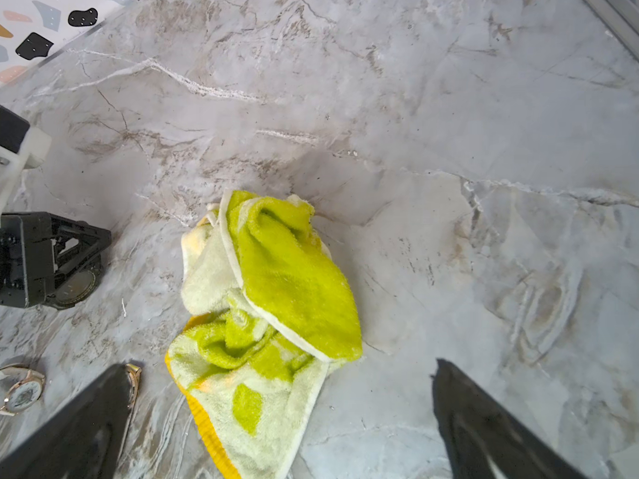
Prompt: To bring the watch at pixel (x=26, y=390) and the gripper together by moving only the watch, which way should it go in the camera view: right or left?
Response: right

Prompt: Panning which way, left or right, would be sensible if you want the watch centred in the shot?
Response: left

